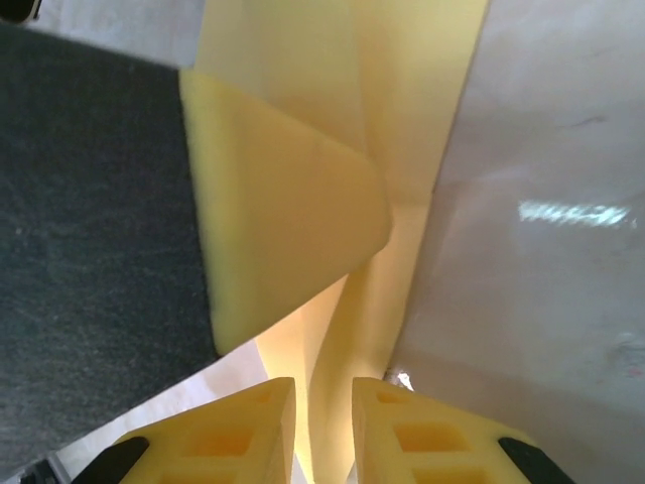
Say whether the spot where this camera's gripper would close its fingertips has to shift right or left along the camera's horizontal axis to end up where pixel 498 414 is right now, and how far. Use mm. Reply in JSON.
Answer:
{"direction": "right", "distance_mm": 37}

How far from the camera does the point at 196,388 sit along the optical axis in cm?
16.9

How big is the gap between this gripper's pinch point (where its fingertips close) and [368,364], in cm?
1.7

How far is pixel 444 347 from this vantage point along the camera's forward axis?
0.091m

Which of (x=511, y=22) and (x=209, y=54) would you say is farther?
(x=209, y=54)

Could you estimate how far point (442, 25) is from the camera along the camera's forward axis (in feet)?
0.284

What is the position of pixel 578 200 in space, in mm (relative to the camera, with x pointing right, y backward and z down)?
(47, -72, -8)

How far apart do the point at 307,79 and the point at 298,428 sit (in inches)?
4.19

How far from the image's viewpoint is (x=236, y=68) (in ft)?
0.447

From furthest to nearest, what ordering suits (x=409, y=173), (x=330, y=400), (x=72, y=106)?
(x=330, y=400)
(x=409, y=173)
(x=72, y=106)

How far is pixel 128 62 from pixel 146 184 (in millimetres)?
14

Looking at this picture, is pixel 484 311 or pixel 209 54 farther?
pixel 209 54

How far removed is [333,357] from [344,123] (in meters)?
0.065

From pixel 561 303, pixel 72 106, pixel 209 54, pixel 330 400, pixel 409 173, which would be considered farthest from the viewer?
pixel 209 54

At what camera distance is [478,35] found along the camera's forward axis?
3.22 inches

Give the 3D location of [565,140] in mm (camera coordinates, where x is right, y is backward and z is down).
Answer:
(45, -73, -20)

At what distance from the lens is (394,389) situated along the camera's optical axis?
82 millimetres

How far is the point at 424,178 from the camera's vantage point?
0.302 feet

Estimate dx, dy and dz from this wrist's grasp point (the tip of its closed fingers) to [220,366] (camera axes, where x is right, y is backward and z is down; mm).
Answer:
(-41, -62, 12)

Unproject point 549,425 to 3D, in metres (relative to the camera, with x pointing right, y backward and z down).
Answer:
(0.044, -0.077, 0.035)

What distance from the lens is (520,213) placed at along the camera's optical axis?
0.078 m

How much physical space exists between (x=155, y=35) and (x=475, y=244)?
0.167m

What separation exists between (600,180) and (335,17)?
0.078 meters

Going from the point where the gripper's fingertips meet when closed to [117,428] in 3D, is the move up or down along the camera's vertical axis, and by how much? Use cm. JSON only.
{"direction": "down", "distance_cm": 7.3}

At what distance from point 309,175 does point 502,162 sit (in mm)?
42

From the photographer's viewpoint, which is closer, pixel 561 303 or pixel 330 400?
pixel 561 303

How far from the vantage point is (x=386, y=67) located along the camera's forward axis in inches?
3.82
